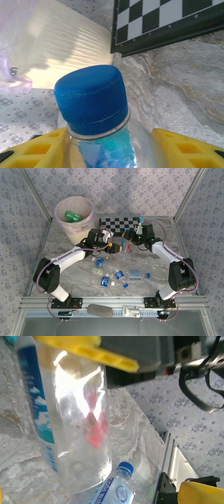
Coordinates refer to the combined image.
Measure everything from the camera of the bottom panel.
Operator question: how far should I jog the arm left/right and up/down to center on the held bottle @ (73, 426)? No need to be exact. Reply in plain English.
Needs 11 mm left and 19 mm up to point at the held bottle @ (73, 426).

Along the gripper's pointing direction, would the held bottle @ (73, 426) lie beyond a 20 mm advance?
yes

